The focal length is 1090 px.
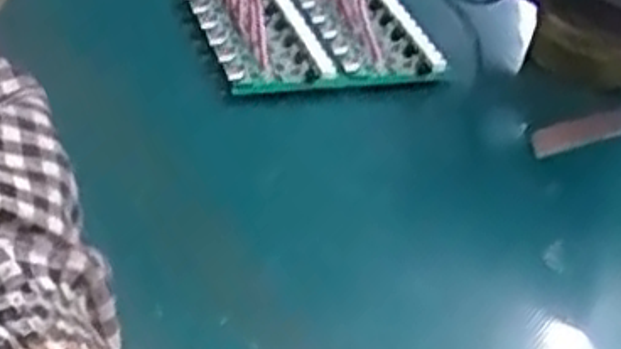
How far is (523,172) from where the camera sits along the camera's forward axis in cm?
56.6

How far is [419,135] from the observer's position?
57.0 centimetres

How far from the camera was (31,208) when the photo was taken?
1.091ft

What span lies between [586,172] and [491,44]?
0.103 m

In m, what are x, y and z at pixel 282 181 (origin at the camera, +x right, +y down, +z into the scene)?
(-0.014, 0.003, 0.544)

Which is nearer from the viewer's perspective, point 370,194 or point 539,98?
point 370,194

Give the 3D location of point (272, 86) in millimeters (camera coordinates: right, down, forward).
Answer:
(-19, -44, 545)

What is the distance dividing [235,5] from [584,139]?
0.198 meters

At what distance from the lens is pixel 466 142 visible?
0.578m

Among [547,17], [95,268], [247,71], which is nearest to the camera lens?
[95,268]

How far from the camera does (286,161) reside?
0.548 m

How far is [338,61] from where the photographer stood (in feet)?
1.842

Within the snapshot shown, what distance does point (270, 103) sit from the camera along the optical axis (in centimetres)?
56.4

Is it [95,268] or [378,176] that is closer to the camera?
[95,268]

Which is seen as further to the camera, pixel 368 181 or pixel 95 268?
pixel 368 181

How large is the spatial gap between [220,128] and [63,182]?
0.216 m

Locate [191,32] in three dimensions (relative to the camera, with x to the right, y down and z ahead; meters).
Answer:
(-0.064, -0.077, 0.585)

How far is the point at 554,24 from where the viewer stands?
1.948ft

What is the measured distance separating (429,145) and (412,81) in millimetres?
34

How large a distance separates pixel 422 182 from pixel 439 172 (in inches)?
0.49

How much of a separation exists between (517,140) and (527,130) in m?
0.015

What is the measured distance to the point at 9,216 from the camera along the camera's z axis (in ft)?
1.064

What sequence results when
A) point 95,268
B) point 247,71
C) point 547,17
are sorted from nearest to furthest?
point 95,268 → point 247,71 → point 547,17
